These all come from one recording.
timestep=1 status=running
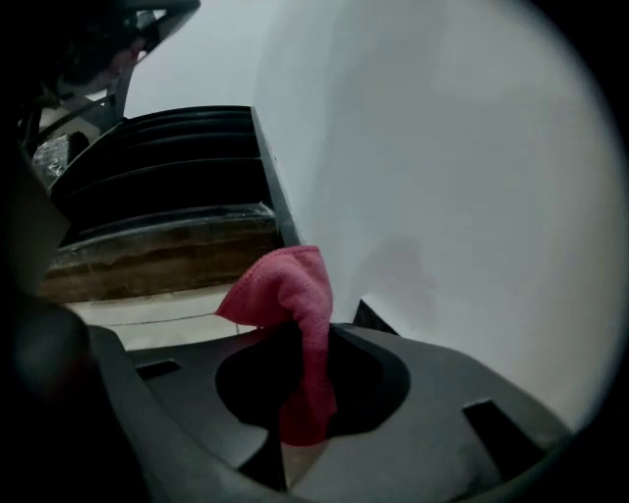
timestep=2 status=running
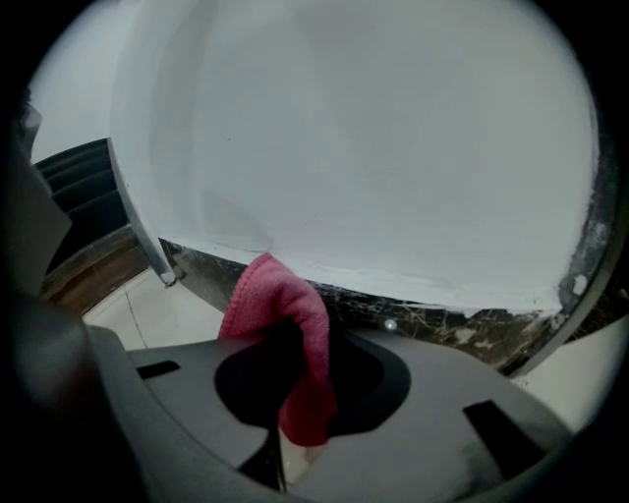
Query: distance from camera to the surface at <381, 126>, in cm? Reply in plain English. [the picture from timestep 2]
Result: About 6.2 centimeters.
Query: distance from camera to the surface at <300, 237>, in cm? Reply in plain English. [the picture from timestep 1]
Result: The camera is 27.7 centimeters from the surface at <300, 237>.
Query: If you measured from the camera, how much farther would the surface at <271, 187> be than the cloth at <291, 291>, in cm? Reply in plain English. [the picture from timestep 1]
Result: The surface at <271, 187> is 26.7 centimeters farther back.
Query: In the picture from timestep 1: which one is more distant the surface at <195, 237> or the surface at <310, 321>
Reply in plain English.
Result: The surface at <195, 237> is deeper.
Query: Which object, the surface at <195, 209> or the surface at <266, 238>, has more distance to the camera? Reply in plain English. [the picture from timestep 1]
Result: I'd go with the surface at <195, 209>.
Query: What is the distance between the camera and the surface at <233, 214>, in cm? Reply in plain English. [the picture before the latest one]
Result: It's about 28.8 centimeters away.
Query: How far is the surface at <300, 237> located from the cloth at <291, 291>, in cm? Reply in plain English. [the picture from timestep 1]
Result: Roughly 19.4 centimeters in a straight line.
